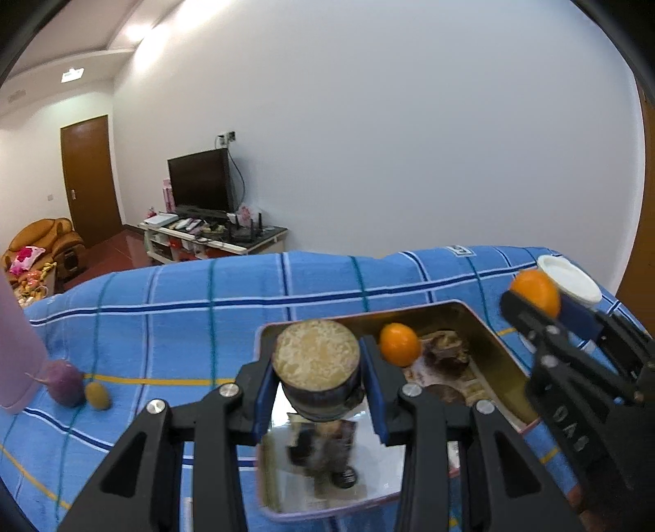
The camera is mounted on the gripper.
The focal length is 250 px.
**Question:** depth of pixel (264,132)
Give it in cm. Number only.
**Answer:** 129.2

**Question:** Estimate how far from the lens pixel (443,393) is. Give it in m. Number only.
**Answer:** 0.158

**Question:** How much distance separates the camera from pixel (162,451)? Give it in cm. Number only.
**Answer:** 4.8

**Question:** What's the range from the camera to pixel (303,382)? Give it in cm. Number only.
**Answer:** 8.6

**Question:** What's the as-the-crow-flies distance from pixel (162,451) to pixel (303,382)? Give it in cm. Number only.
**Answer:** 5.5

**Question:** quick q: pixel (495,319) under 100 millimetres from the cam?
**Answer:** No

